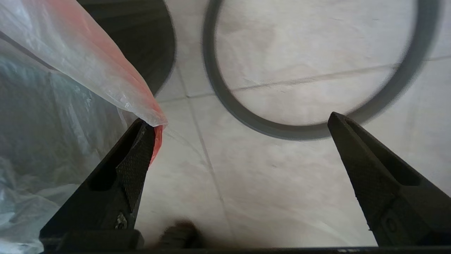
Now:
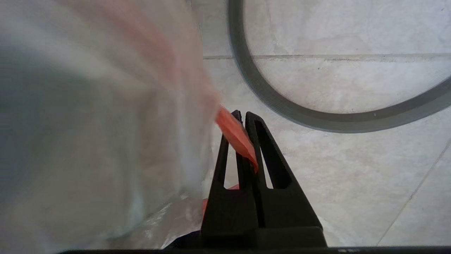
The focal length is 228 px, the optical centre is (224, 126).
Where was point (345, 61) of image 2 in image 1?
[302, 83]
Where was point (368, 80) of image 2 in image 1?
[324, 95]
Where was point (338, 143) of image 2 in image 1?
[317, 150]
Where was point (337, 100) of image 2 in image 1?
[305, 114]
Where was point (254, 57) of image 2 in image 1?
[231, 90]
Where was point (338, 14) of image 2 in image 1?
[286, 51]
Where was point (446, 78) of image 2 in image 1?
[382, 85]
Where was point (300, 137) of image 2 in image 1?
[283, 149]
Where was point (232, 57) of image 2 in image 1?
[214, 93]
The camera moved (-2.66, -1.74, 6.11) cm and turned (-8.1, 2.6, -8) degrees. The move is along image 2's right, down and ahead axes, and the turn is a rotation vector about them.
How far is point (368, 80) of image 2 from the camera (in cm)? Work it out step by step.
Match in image 1: (324, 95)
Lens distortion: small
With the camera's turn undone = (324, 95) rotated by (8.1, -2.6, 8) degrees = (320, 76)
Shift in x = 320 - 368 = -48 px
Pixels from centre = 320 - 224 = 96 px
Depth = (focal length × move right - pixels from centre × move ahead) / shift = (228 × (-2.66) - 96 × 6.11) / (-48) = (-606.48 - 586.56) / (-48) = -1193.04 / (-48) = 24.9 cm
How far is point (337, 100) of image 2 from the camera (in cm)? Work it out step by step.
Match in image 1: (305, 114)
Lens distortion: small
With the camera's turn undone = (305, 114) rotated by (8.1, -2.6, 8) degrees = (298, 93)
Shift in x = 298 - 337 = -39 px
Pixels from centre = 298 - 224 = 74 px
Depth = (focal length × move right - pixels from centre × move ahead) / shift = (228 × (-2.66) - 74 × 6.11) / (-39) = (-606.48 - 452.14) / (-39) = -1058.62 / (-39) = 27.1 cm
